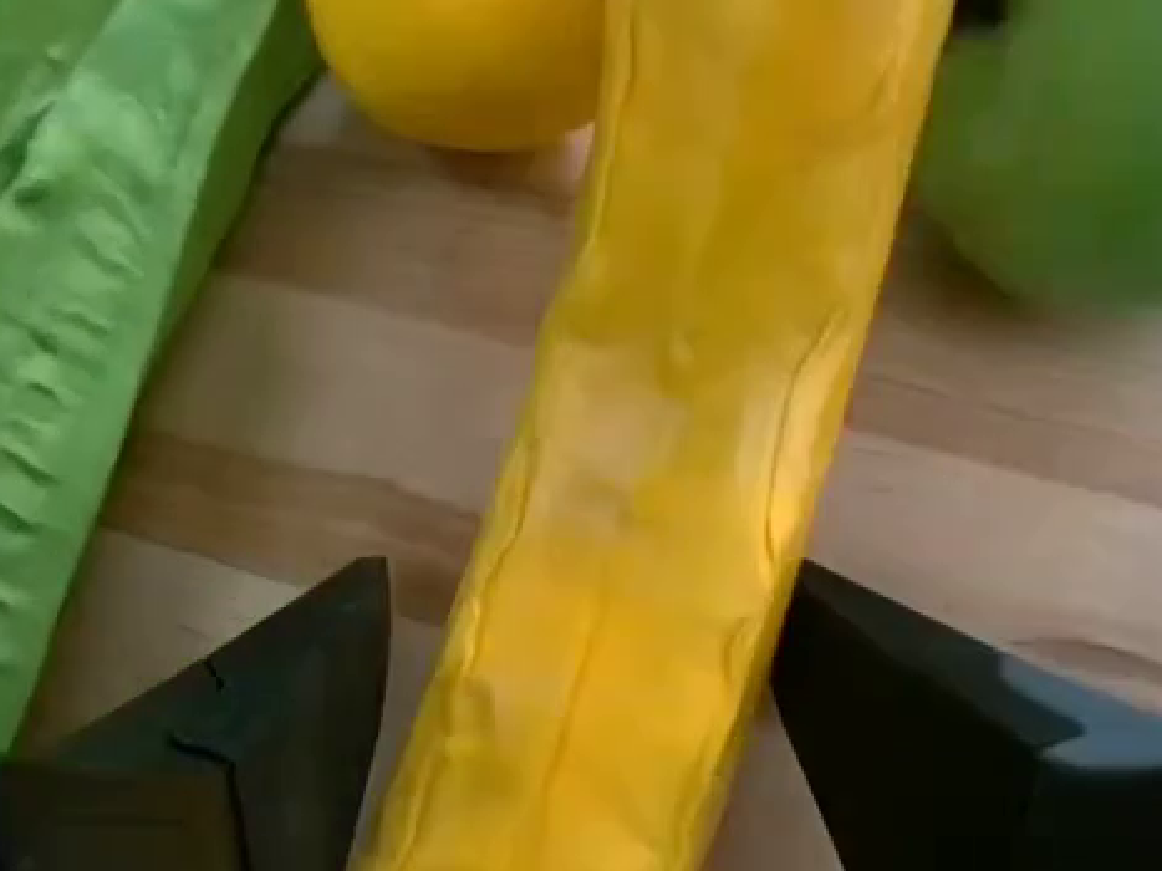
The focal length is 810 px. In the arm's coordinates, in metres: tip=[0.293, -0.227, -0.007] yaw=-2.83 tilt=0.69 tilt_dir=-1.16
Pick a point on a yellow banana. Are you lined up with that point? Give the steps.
Yellow banana: at (697, 426)
Where the gripper would land, going straight down: (589, 584)
Error right in the picture ≈ 0.011 m
Error up in the picture ≈ 0.011 m
Picture right, in the arm's axes = (cos(yaw), sin(yaw)) = (cos(-2.83), sin(-2.83)) = (-0.952, -0.307)
Picture up, in the arm's axes = (-sin(yaw), cos(yaw)) = (0.307, -0.952)
Move = error right × picture right + error up × picture up = 0.011 × (-0.952, -0.307) + 0.011 × (0.307, -0.952) = (-0.007, -0.014) m
New position = tip + move = (0.293, -0.227) + (-0.007, -0.014) = (0.286, -0.241) m
Distance to move = √((-0.007)² + (-0.014)²) = 0.016 m
Lined up (within 0.02 m)? 0.016 < 0.02, so yes
